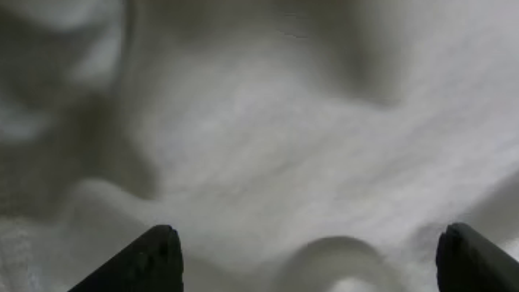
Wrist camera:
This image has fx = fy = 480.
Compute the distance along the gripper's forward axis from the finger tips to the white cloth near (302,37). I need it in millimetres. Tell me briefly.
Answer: Estimated 21 mm.
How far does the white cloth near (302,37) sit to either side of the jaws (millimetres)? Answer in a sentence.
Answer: I'd say 1 mm to the left.
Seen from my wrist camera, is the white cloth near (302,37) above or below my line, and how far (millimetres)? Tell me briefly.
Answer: 37 mm up in the tool frame.
